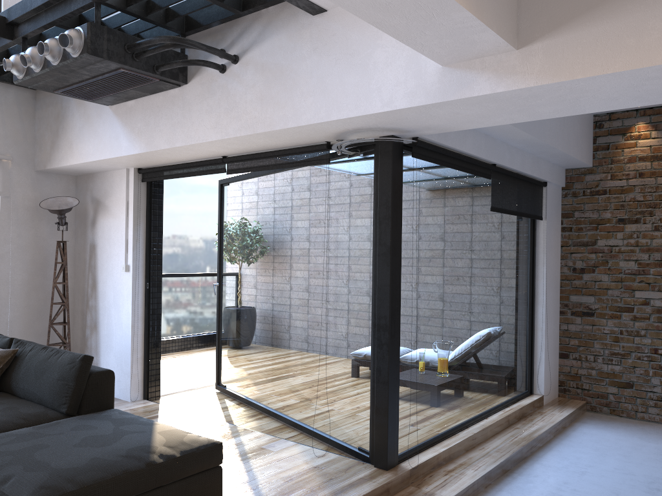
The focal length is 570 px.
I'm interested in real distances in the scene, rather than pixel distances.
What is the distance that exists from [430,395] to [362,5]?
108 inches

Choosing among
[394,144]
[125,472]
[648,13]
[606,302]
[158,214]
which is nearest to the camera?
[648,13]

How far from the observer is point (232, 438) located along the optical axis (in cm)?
406

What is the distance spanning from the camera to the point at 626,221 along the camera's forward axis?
216 inches

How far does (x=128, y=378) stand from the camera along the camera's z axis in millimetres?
5025

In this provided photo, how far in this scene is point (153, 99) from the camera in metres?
4.16

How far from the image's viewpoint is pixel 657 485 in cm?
385

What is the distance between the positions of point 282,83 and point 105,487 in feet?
7.58

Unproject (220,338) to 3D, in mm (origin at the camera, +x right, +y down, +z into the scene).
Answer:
(-1080, 799, 5583)

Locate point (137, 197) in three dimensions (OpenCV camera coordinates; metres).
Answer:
(-1.70, -0.52, 5.04)

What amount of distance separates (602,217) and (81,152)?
15.9 feet

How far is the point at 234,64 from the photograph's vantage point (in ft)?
11.9

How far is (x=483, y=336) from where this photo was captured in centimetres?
469

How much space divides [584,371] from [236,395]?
342cm

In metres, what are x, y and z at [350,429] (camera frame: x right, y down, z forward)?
(0.13, 1.16, 3.85)

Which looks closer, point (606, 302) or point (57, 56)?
point (57, 56)

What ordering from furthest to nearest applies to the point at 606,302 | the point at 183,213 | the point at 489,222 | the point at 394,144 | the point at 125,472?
the point at 183,213
the point at 606,302
the point at 489,222
the point at 394,144
the point at 125,472

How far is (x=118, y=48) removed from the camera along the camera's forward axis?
351 cm

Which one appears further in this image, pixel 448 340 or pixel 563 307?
pixel 563 307

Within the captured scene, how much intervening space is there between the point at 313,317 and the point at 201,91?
5.79ft

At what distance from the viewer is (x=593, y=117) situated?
5.68 m

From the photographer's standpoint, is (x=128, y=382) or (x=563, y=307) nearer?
(x=128, y=382)

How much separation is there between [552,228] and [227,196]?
318 cm
